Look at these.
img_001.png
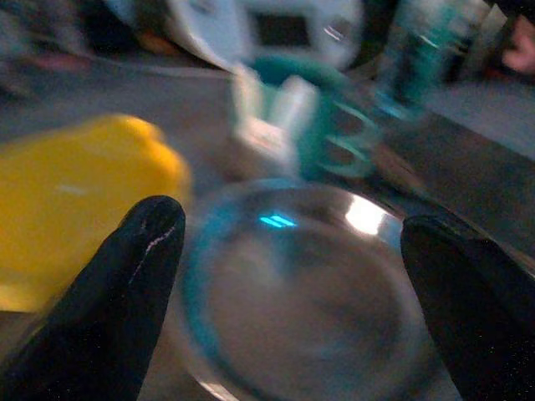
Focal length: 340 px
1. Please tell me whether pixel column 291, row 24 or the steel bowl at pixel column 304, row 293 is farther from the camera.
pixel column 291, row 24
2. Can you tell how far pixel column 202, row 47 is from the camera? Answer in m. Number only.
0.443
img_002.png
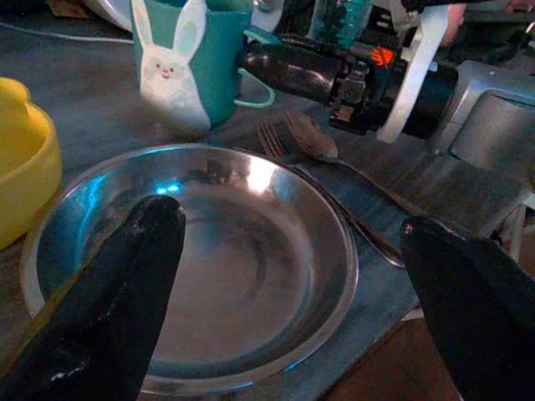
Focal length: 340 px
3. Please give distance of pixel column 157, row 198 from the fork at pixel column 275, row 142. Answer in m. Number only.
0.213
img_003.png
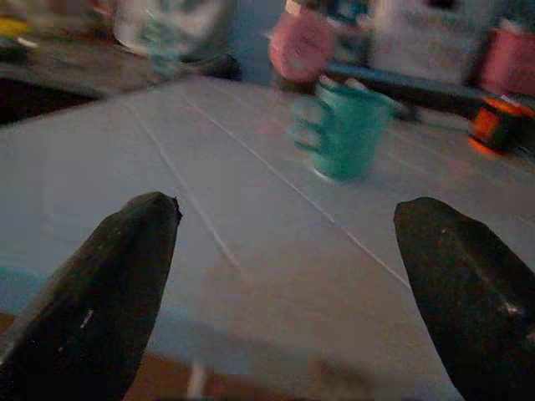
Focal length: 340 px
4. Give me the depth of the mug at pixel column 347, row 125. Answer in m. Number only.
0.336
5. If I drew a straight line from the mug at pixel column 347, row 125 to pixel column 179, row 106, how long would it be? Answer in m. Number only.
0.331
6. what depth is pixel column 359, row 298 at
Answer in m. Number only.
0.215
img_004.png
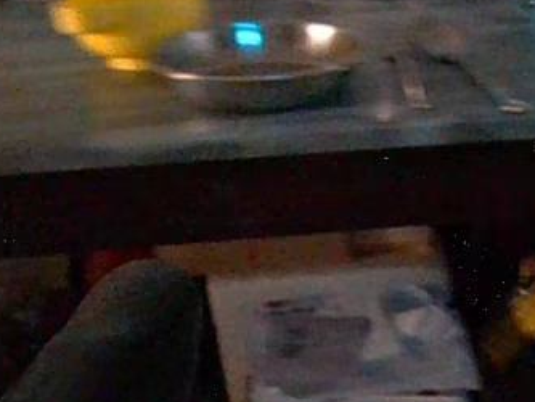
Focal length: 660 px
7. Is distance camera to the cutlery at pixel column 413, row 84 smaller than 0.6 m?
yes
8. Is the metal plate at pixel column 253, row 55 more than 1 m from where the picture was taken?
no
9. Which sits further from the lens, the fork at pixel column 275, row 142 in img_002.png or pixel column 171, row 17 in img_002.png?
fork at pixel column 275, row 142 in img_002.png
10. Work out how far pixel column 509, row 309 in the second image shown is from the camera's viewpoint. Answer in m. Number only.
0.061
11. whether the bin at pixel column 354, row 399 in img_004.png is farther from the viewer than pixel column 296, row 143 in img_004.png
yes
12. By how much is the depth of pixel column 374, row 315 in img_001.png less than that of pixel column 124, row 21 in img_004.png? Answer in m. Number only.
0.338
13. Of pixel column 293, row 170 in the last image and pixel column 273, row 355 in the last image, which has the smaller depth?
pixel column 293, row 170 in the last image
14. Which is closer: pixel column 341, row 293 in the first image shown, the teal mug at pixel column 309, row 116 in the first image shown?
pixel column 341, row 293 in the first image shown
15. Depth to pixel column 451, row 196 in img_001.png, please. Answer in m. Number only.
0.300
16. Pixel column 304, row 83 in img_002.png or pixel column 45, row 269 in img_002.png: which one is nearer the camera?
pixel column 45, row 269 in img_002.png
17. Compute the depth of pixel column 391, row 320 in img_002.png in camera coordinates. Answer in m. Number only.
0.185
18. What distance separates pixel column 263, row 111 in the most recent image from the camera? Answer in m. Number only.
0.450
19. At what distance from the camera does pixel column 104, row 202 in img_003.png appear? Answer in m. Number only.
0.270
